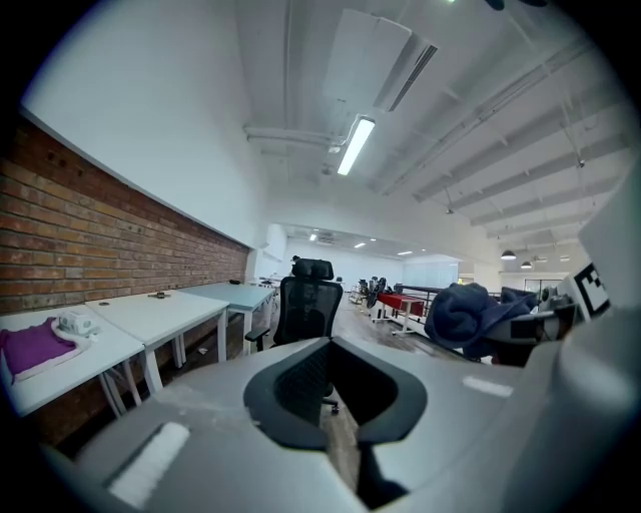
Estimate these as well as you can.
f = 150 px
Input: Where along the depth axis is the chair @ <306, 307>, counting from the camera?
Output: 120 cm
Input: What distance is the surface at <318, 214> from the camera at?
Output: 341 cm
Input: Would you say the surface at <263, 155> sits under 410 cm away from the camera?
Output: yes
Input: How much distance separates the camera from the surface at <302, 219>?
Output: 334 cm
Input: Give me the depth of the surface at <293, 210>.
Output: 332 cm
